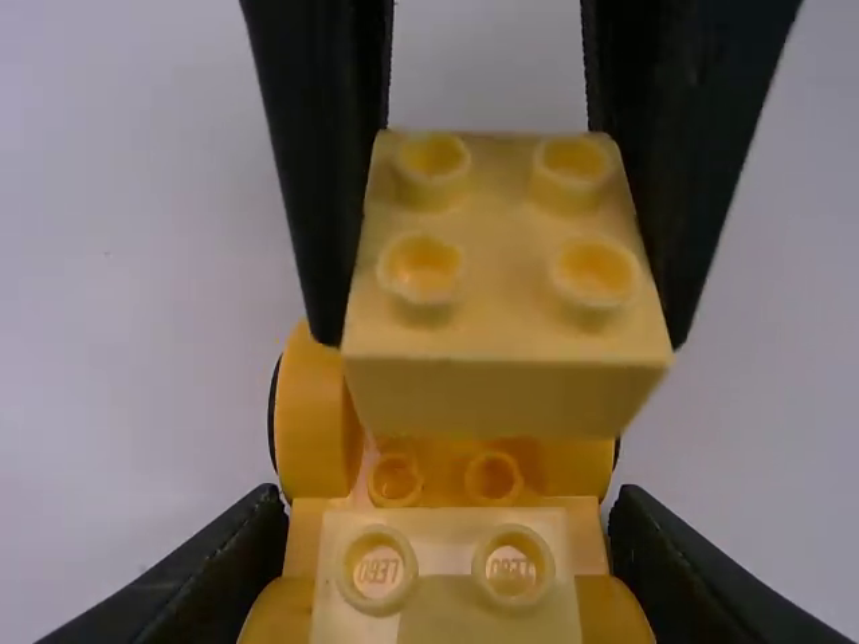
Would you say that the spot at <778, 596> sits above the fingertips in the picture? no
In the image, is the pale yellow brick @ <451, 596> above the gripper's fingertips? no
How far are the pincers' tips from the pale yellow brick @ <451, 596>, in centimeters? 3.0 centimeters
